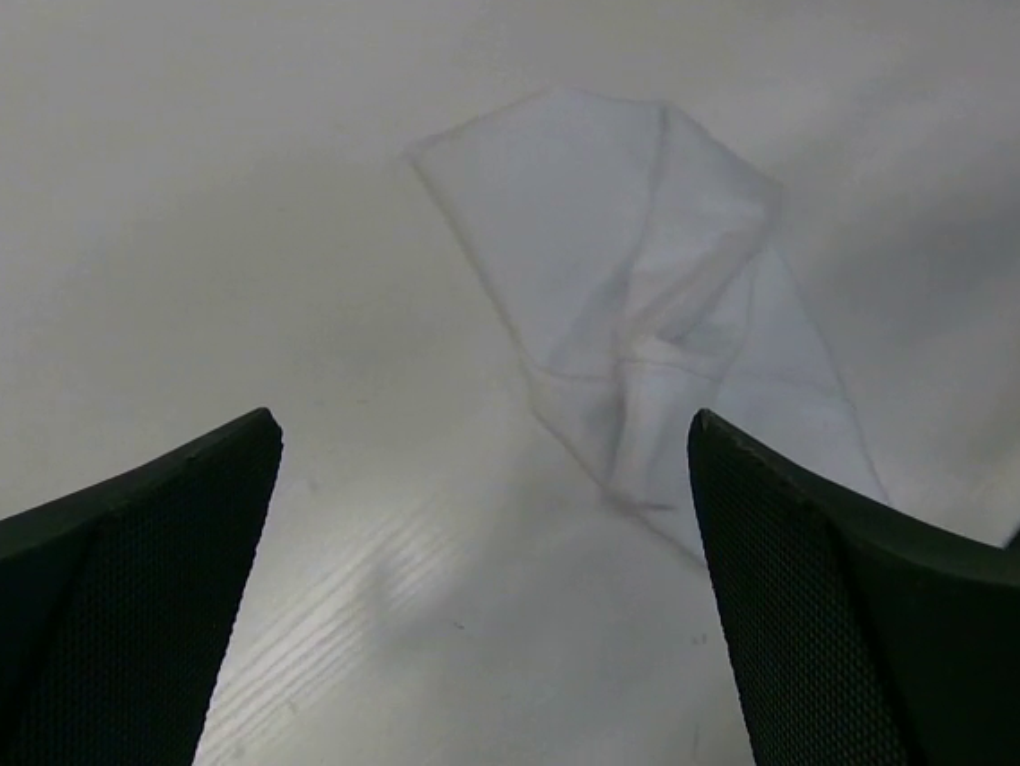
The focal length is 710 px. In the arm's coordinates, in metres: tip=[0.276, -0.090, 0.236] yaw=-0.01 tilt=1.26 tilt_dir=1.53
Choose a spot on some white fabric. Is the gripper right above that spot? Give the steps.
White fabric: at (612, 226)
Going straight down, the gripper lands at: (459, 538)
Offset right in the image ≈ 0.086 m
Offset up in the image ≈ 0.184 m
Image right, in the arm's axes = (cos(yaw), sin(yaw)) = (cos(-0.01), sin(-0.01)) = (1.000, -0.010)
Image up, in the arm's axes = (-sin(yaw), cos(yaw)) = (0.010, 1.000)
Move = offset right × image right + offset up × image up = 0.086 × (1.000, -0.010) + 0.184 × (0.010, 1.000) = (0.088, 0.183) m
Goal = tip + move = (0.276, -0.090) + (0.088, 0.183) = (0.364, 0.093) m
Length of the move = √(0.088² + 0.183²) = 0.203 m
Lined up (within 0.02 m)? 0.203 ≥ 0.02, so no
